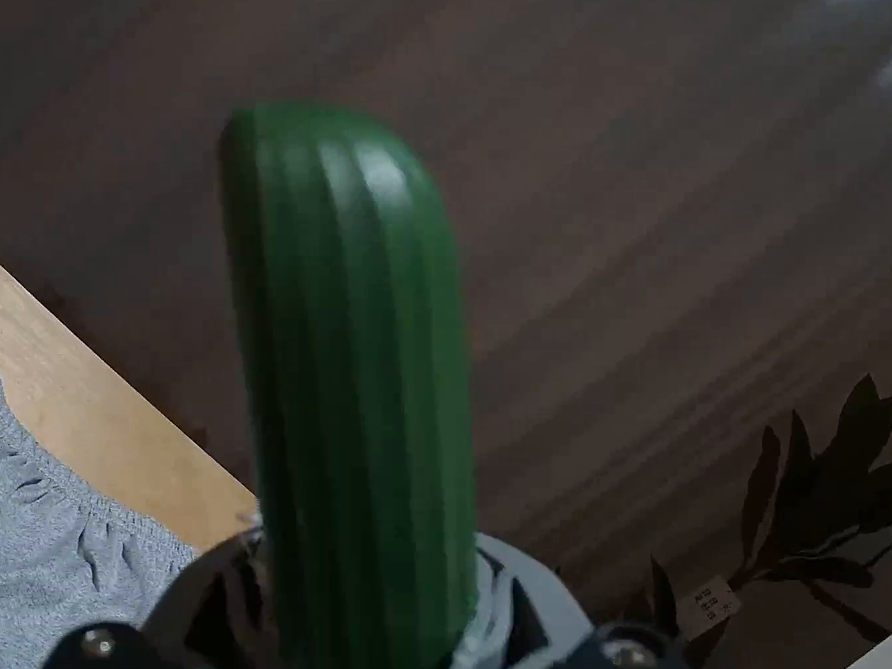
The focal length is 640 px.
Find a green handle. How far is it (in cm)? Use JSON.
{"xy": [343, 255], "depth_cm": 7.1}
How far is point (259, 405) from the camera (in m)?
0.076
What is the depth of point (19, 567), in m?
0.283
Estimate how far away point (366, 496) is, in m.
0.077
